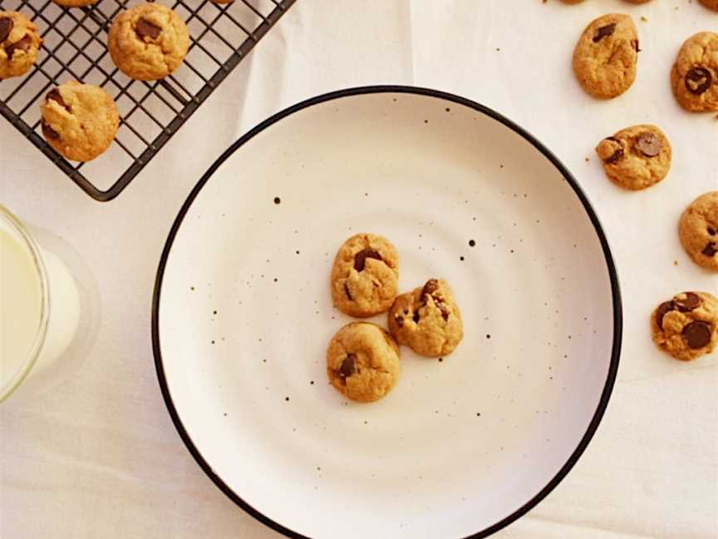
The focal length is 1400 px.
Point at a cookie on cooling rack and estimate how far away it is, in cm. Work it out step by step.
Position in the image: (79, 120)
Endpoints: (51, 90), (105, 149)
Apparent span = sqrt((105 - 51)^2 + (149 - 90)^2) = 80 px
Real span: about 3.5 cm
Distance from the camera = focal length * real span / apparent span = 1400 * 3.5 / 80 = 61.2 cm
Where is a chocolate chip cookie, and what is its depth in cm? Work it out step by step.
Position in the image: (607, 56)
Endpoints: (597, 96), (617, 13)
Apparent span = sqrt((617 - 597)^2 + (96 - 13)^2) = 85 px
Real span: about 3.8 cm
Distance from the camera = focal length * real span / apparent span = 1400 * 3.8 / 85 = 62.6 cm
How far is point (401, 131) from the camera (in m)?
0.62
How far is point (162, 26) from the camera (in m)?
0.59
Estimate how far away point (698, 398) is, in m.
0.62
